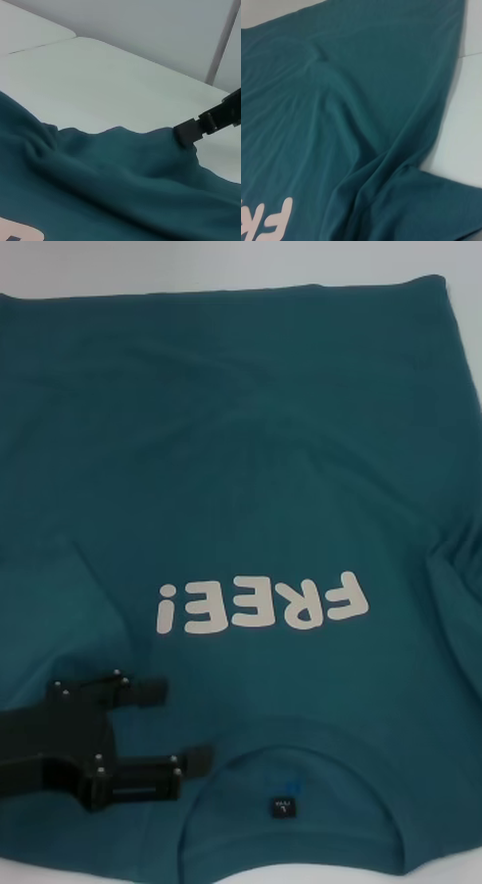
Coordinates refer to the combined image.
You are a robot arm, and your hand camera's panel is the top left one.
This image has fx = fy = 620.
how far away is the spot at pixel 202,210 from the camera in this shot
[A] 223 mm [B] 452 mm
B
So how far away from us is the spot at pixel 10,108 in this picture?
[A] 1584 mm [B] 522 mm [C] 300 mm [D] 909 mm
B
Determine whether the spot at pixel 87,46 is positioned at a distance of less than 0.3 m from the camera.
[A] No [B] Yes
A
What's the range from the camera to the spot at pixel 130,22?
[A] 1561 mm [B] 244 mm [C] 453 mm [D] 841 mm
D
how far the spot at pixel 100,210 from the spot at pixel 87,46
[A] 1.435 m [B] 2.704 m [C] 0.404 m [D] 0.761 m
C
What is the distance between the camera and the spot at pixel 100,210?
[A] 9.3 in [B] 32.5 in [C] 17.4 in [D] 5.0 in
C
